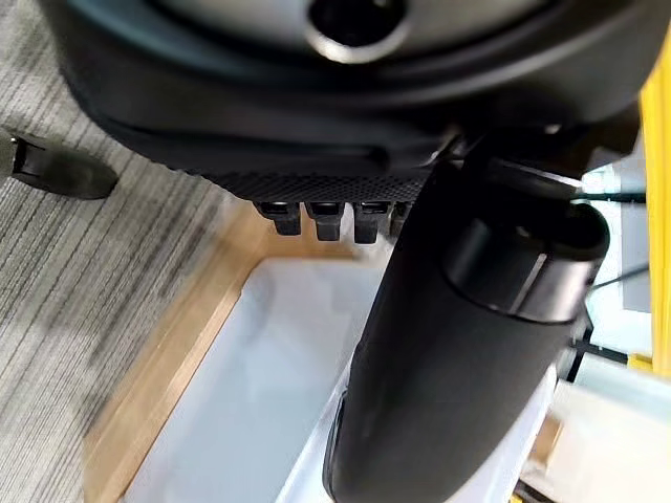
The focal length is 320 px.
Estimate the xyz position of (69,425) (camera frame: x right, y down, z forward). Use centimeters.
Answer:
(-44.0, 24.8, 49.6)

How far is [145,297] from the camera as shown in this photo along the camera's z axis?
52.7 centimetres

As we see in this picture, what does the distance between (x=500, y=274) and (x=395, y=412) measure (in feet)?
0.117

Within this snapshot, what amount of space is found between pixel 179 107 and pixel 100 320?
0.586 meters

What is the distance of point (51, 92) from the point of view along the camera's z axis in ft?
1.346

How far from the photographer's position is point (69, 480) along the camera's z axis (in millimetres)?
509

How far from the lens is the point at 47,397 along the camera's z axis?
1.544 feet

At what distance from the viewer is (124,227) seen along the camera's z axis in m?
0.491

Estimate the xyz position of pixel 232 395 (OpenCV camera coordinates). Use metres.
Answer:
(-0.122, 0.133, 0.331)

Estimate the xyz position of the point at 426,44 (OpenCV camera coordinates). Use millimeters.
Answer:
(10, -29, 41)

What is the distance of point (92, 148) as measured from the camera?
45.0cm

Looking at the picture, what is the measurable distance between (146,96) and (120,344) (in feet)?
1.974

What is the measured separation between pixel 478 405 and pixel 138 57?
3.14 inches

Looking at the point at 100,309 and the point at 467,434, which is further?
the point at 100,309

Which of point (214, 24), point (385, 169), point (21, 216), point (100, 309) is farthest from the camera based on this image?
point (100, 309)

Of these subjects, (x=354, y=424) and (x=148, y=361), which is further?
(x=148, y=361)

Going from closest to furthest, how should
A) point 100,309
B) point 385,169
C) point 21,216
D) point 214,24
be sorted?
point 214,24, point 385,169, point 21,216, point 100,309

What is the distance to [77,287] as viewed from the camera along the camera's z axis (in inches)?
18.49

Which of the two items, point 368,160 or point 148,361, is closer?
point 368,160

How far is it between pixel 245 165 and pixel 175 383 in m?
0.443

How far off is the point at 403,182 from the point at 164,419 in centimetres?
47.5

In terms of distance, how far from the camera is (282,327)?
1.082ft

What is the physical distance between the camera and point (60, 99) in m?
0.417
